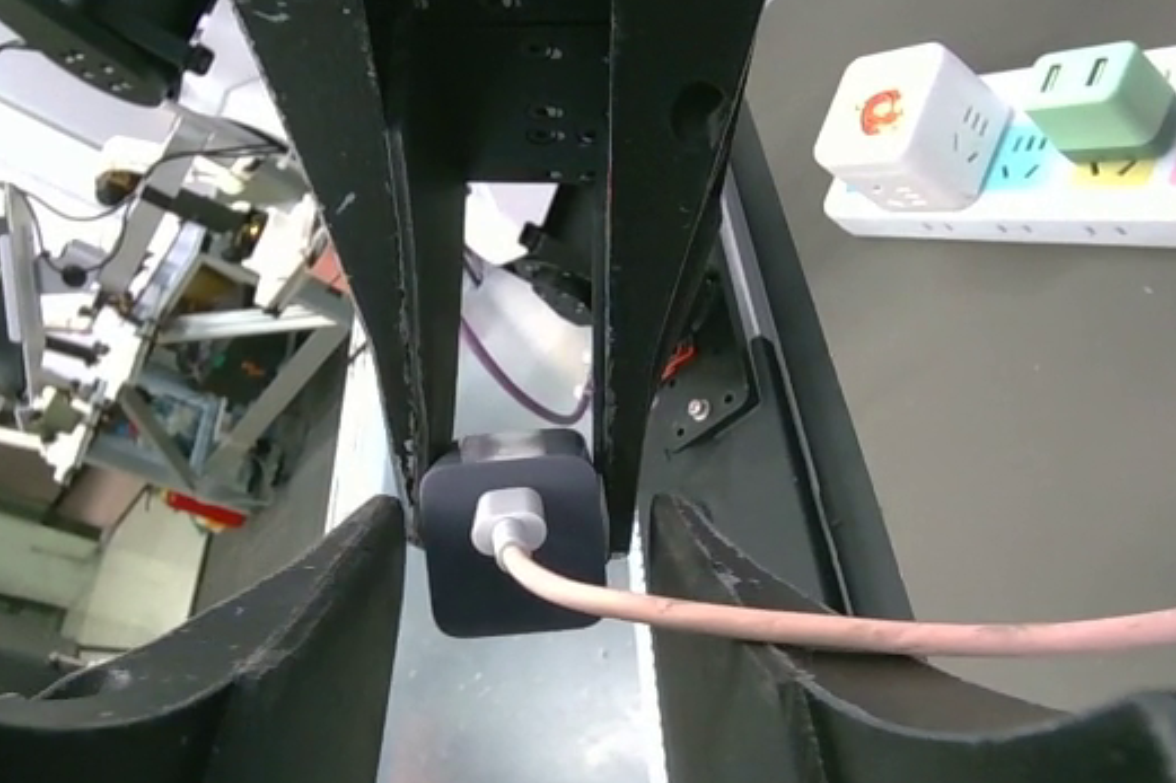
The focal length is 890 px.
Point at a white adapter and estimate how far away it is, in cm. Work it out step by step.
Pixel: (913, 129)
Edges: (880, 207), (947, 49)
Apparent size = √((947 - 880)² + (207 - 49)²) = 172 px
Real size ≈ 7.9 cm
Depth = focal length · real size / apparent size = 890 · 7.9 / 172 = 40.9 cm
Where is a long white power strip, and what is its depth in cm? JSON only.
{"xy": [1172, 201], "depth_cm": 33.3}
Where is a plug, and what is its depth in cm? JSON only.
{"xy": [1102, 102], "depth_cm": 32.6}
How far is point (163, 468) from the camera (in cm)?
380.1
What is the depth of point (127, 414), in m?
3.480
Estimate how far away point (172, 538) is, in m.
4.499
